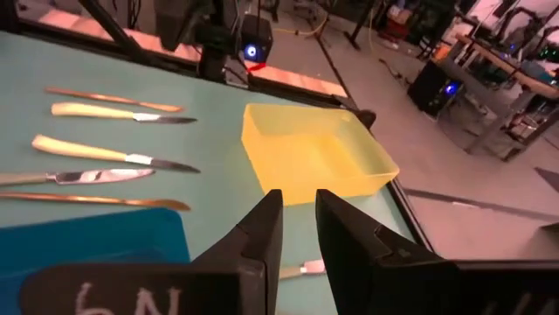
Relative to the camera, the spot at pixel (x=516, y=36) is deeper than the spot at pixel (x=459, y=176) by 0.8 m.
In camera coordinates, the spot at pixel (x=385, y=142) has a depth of 2.6 m.
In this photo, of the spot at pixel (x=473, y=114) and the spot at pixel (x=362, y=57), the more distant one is the spot at pixel (x=362, y=57).
